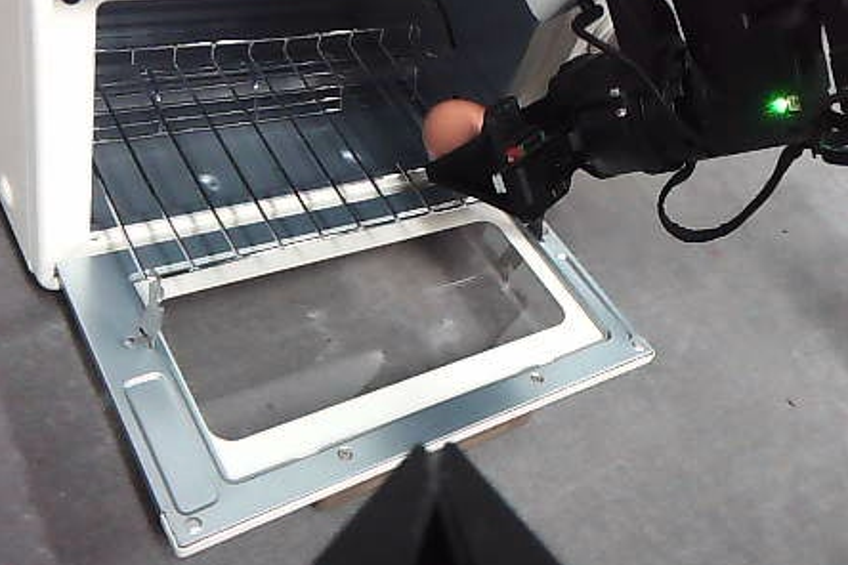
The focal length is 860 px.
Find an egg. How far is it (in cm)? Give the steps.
Pixel: (455, 125)
Edges: (423, 139), (483, 106)
Apparent size = √((483 - 423)² + (139 - 106)²) = 68 px
Real size ≈ 4.2 cm
Distance = focal length · real size / apparent size = 860 · 4.2 / 68 = 53.1 cm
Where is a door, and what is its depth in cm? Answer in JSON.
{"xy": [367, 432], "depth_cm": 42.2}
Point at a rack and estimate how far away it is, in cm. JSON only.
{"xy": [233, 125], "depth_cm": 56.7}
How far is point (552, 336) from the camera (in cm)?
50.5
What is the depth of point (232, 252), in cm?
47.4
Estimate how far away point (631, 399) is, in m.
0.544
